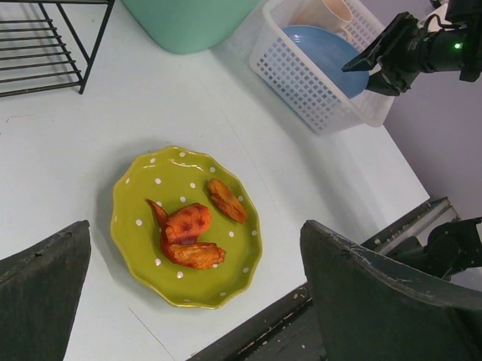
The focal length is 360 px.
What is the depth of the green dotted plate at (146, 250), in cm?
41.1
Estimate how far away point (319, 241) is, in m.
0.124
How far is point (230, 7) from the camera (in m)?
0.501
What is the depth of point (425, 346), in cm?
6.6
